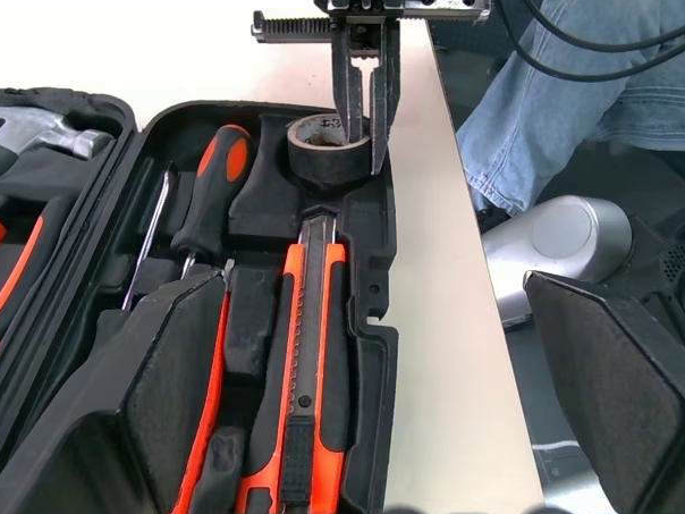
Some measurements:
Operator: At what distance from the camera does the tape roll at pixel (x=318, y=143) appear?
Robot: 0.254 meters
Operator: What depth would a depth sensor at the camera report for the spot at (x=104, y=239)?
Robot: 0.211 meters
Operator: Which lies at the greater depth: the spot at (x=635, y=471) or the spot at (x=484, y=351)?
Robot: the spot at (x=484, y=351)
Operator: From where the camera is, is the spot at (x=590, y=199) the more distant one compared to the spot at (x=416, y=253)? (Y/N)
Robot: Y
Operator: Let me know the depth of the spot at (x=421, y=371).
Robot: 0.202 meters
